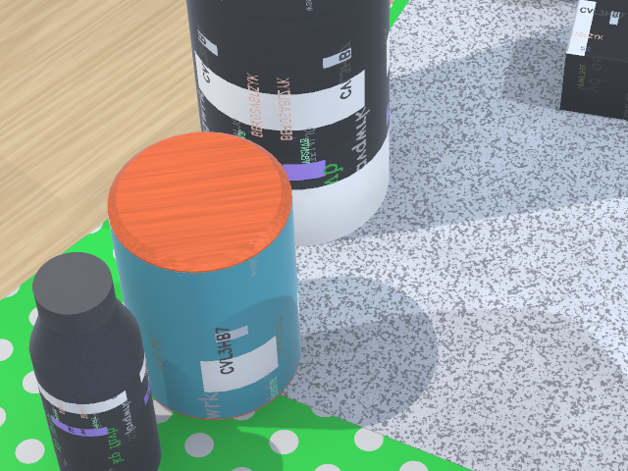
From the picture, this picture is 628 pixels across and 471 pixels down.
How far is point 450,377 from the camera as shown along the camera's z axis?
0.774m

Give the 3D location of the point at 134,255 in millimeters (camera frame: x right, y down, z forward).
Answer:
(-70, 8, 687)

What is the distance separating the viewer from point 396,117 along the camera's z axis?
876mm

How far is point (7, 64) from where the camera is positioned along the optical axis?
88.83 inches

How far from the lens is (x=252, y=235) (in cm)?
68.6

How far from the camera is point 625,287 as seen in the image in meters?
0.803

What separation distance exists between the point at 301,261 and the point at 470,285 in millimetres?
79

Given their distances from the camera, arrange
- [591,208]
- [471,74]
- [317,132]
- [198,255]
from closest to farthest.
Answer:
[198,255] < [317,132] < [591,208] < [471,74]

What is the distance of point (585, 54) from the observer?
0.844 meters

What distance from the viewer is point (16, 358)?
31.04 inches

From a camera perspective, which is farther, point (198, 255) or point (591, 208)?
point (591, 208)

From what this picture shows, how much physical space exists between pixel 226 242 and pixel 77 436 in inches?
3.93

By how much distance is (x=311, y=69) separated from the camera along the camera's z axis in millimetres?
737

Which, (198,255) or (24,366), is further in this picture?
(24,366)

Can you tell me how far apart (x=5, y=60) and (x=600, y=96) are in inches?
59.31

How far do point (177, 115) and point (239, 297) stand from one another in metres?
1.507

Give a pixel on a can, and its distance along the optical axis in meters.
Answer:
(209, 271), 0.681 meters

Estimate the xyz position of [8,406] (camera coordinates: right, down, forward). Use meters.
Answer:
(-0.134, 0.075, 0.772)
